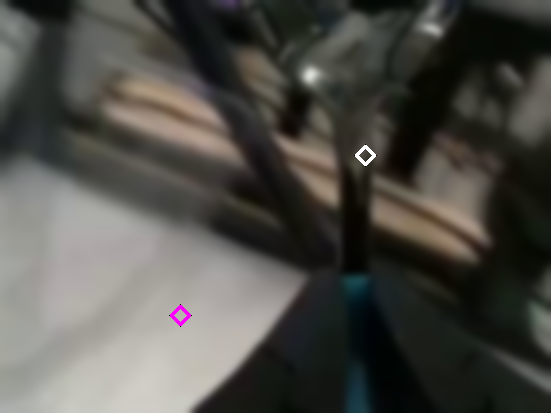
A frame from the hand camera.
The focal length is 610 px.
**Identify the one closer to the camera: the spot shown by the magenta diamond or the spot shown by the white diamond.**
spot shown by the white diamond

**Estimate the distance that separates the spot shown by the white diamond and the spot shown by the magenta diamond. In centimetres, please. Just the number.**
29.5

